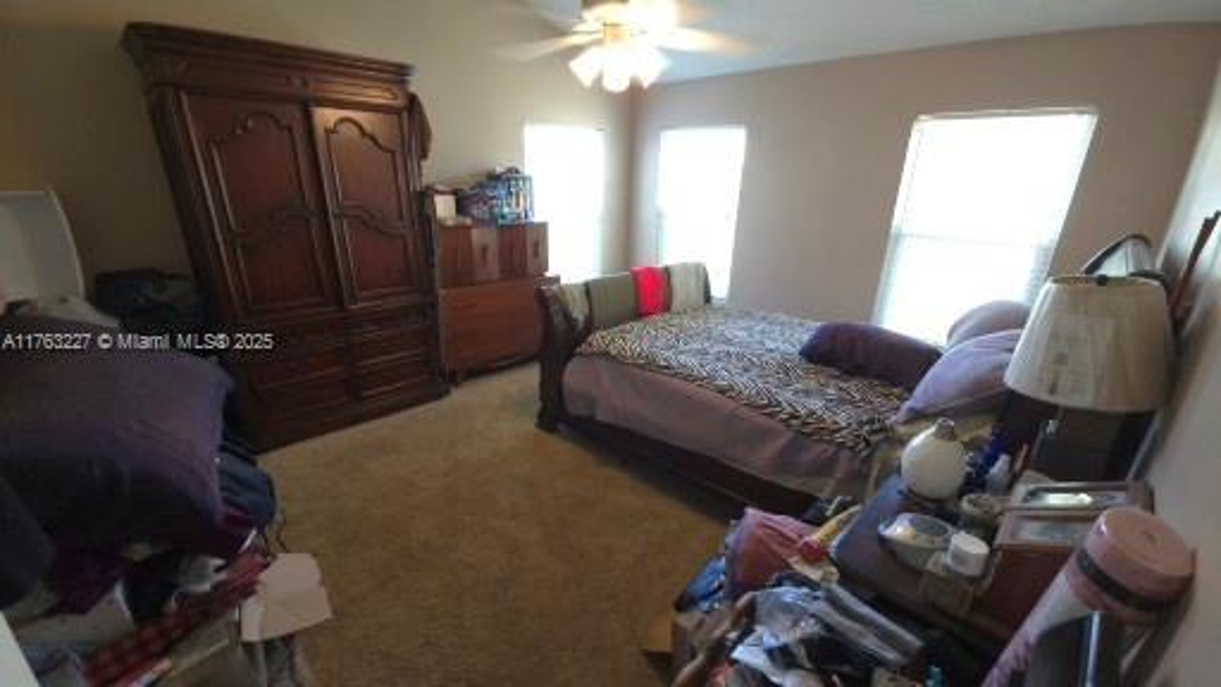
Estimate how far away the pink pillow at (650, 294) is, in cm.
327.7
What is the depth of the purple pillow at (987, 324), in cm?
209.4
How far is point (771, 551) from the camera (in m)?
1.32
